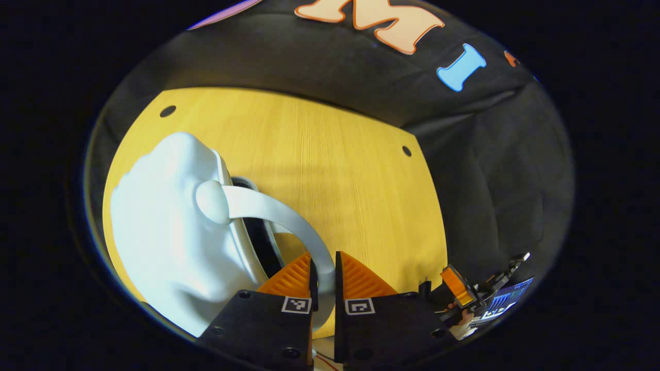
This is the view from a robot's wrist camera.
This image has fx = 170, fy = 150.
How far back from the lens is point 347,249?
34.9 cm
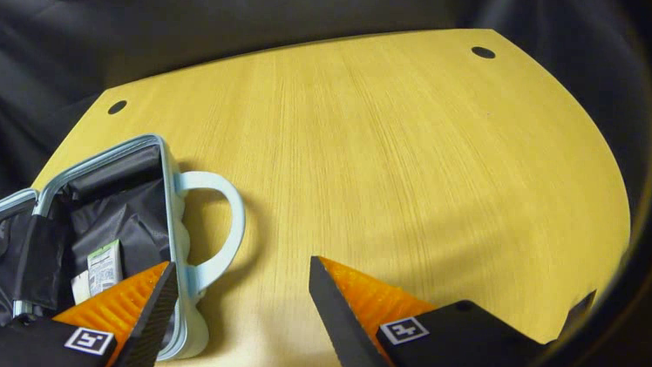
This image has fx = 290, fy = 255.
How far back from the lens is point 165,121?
42.7 cm
